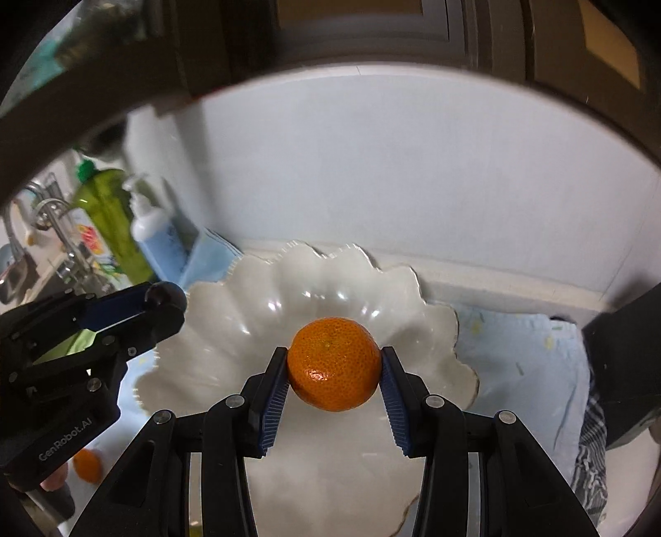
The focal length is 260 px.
Prompt: Using the white scalloped bowl at x=334, y=474 as the origin, is the orange at x=334, y=357 up or down along the image's vertical axis?
Response: Up

Prompt: Is the orange at x=334, y=357 under 70 mm wide?
Response: Yes

Prompt: If the gripper picked up the orange at x=334, y=357, would it bring it closer to the camera or farther from the camera to place it at the white scalloped bowl at x=334, y=474?
Response: Farther

